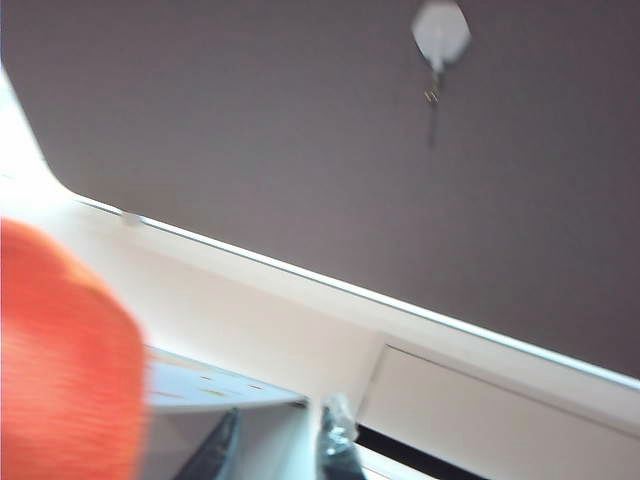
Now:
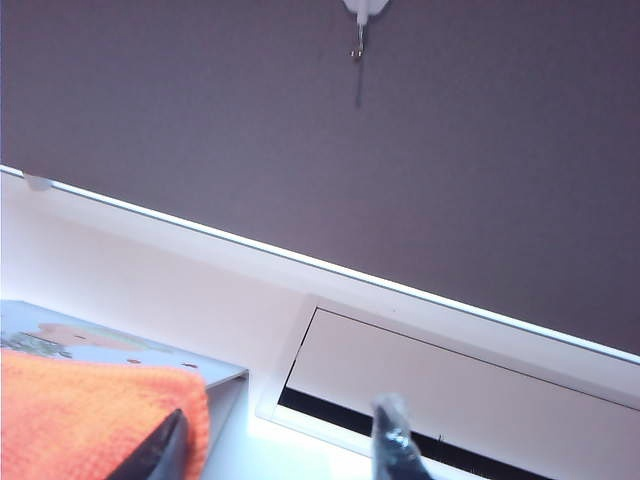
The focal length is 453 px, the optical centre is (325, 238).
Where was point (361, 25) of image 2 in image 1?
[436, 72]
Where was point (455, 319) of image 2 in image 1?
[533, 364]
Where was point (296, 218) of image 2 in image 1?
[367, 255]
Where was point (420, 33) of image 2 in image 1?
[494, 78]
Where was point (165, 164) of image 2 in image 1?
[247, 203]
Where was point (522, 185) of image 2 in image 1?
[604, 224]
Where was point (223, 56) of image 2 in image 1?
[305, 105]
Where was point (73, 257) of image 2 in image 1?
[161, 288]
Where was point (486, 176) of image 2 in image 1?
[565, 215]
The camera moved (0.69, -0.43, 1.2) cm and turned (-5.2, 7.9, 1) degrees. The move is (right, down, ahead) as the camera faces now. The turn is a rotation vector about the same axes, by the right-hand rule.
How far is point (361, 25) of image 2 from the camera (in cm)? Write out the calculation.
Match in image 1: (436, 72)
Lens distortion: small
Corrected for the turn = (436, 72) rotated by (5.2, -7.9, -1) degrees = (371, 27)
Disparity in x = 371 - 361 = 10 px
Pixels from centre = 371 - 325 = 46 px
Depth = (focal length * move right - pixels from centre * move ahead) / disparity = (453 * 0.69 - 46 * 1.2) / 10 = (312.57 - 55.2) / 10 = 257.37 / 10 = 25.7 cm
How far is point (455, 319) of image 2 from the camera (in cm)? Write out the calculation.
Match in image 1: (533, 364)
Lens distortion: small
Corrected for the turn = (533, 364) rotated by (5.2, -7.9, -1) degrees = (460, 313)
Disparity in y = 313 - 319 = -6 px, too small to triangulate
Estimated depth ≈ 40.7 cm
